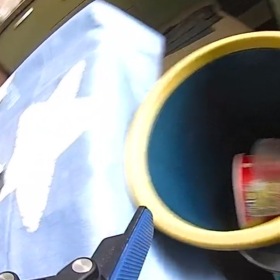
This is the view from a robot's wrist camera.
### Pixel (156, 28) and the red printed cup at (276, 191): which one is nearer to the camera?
the red printed cup at (276, 191)

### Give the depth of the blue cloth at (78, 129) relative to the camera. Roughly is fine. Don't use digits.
two hundred eighty-four millimetres

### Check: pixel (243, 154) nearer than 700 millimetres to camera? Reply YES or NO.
YES

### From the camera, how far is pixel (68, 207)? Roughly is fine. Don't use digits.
two hundred twenty-nine millimetres

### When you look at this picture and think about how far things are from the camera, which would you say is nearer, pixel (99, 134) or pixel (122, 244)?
pixel (122, 244)

